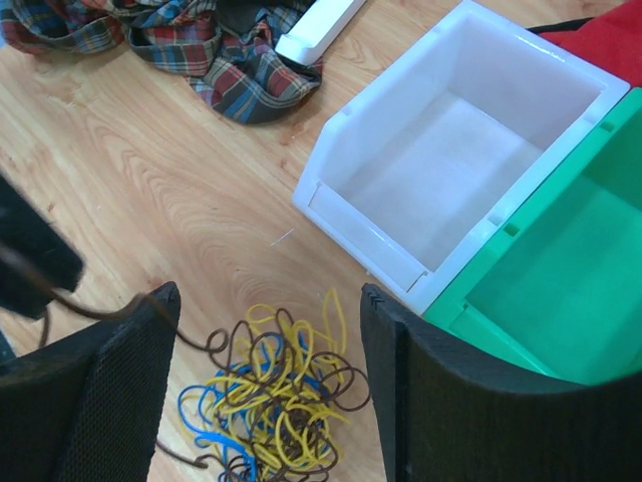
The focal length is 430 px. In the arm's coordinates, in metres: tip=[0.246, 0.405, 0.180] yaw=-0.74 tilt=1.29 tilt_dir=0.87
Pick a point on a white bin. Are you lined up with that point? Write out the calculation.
White bin: at (437, 150)
Where the gripper would land if lowered straight down: (310, 362)
Error right in the picture ≈ 0.104 m
Error up in the picture ≈ 0.162 m
Picture right, in the arm's axes = (cos(yaw), sin(yaw)) = (cos(-0.74), sin(-0.74)) = (0.738, -0.674)
Picture up, in the arm's axes = (-sin(yaw), cos(yaw)) = (0.674, 0.738)
Move = error right × picture right + error up × picture up = 0.104 × (0.738, -0.674) + 0.162 × (0.674, 0.738) = (0.186, 0.049) m
New position = tip + move = (0.246, 0.405) + (0.186, 0.049) = (0.432, 0.454) m
Distance to move = √(0.186² + 0.049²) = 0.192 m
Lined up (within 0.02 m)? 0.192 ≥ 0.02, so no
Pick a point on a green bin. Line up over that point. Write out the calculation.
Green bin: at (583, 295)
Where the gripper would land if lowered straight down: (310, 362)
Error right in the picture ≈ 0.184 m
Error up in the picture ≈ 0.040 m
Picture right, in the arm's axes = (cos(yaw), sin(yaw)) = (cos(-0.74), sin(-0.74)) = (0.738, -0.674)
Picture up, in the arm's axes = (-sin(yaw), cos(yaw)) = (0.674, 0.738)
Move = error right × picture right + error up × picture up = 0.184 × (0.738, -0.674) + 0.040 × (0.674, 0.738) = (0.163, -0.094) m
New position = tip + move = (0.246, 0.405) + (0.163, -0.094) = (0.409, 0.311) m
Distance to move = √(0.163² + (-0.094)²) = 0.188 m
Already lined up (within 0.02 m)? 0.188 ≥ 0.02, so no
